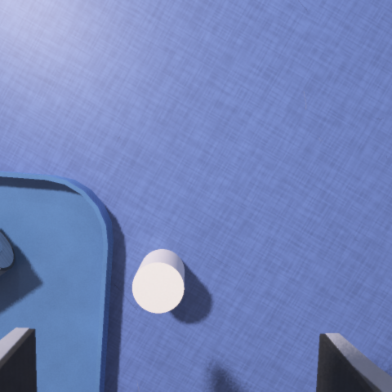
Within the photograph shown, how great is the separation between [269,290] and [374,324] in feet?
0.224

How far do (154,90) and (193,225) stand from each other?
0.085m

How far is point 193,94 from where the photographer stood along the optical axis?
0.656 feet

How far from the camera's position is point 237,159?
203mm

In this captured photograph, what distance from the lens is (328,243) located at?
0.208 metres

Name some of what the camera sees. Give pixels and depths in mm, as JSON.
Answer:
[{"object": "tray", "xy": [36, 281], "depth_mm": 202}, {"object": "cylinder", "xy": [159, 282], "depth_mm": 176}]

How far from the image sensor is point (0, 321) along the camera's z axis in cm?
20.4

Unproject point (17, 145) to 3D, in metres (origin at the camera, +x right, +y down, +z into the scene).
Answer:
(-0.108, -0.030, 0.199)

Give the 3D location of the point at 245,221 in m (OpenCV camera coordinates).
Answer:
(0.030, 0.016, 0.206)

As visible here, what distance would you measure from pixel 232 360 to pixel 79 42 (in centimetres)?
21.6

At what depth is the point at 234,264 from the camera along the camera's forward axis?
208mm

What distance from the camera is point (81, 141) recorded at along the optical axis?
0.656 ft

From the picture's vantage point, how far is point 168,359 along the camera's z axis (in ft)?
0.693

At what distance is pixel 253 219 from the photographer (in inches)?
8.12

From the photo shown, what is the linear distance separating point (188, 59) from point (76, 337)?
18.3cm
